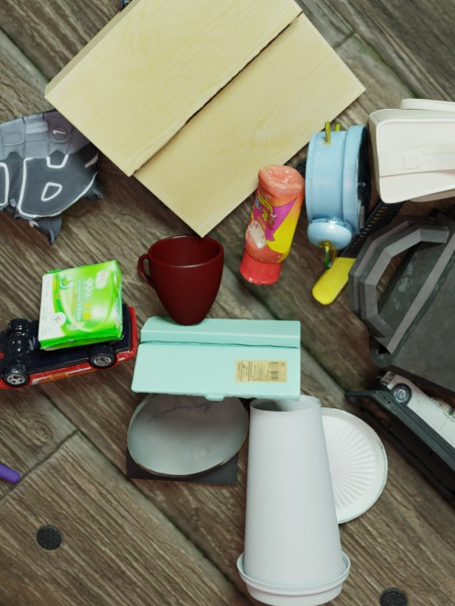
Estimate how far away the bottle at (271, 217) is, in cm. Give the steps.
Opposite edges: (285, 165), (258, 285)
True size across the line of sight ≈ 13.8 cm
Size in the image = sqrt((285 - 258)^2 + (285 - 165)^2) = 123 px
Focal length ≈ 840 px
Distance = focal length * true size / size in the image = 840 * 13.8 / 123 = 94.2 cm
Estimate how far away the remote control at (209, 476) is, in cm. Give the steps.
Opposite edges: (125, 467), (238, 471)
True size across the line of sight ≈ 14.3 cm
Size in the image = sqrt((238 - 125)^2 + (471 - 467)^2) = 113 px
Distance = focal length * true size / size in the image = 840 * 14.3 / 113 = 106.3 cm
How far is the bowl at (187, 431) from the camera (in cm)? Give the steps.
Opposite edges: (126, 434), (247, 434)
True size across the line of sight ≈ 14.5 cm
Size in the image = 247 - 126 = 121 px
Distance = focal length * true size / size in the image = 840 * 14.5 / 121 = 100.7 cm
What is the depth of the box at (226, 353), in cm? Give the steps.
Opposite edges: (136, 357), (301, 361)
True size across the line of sight ≈ 18.9 cm
Size in the image = sqrt((301 - 136)^2 + (361 - 357)^2) = 165 px
Distance = focal length * true size / size in the image = 840 * 18.9 / 165 = 96.2 cm
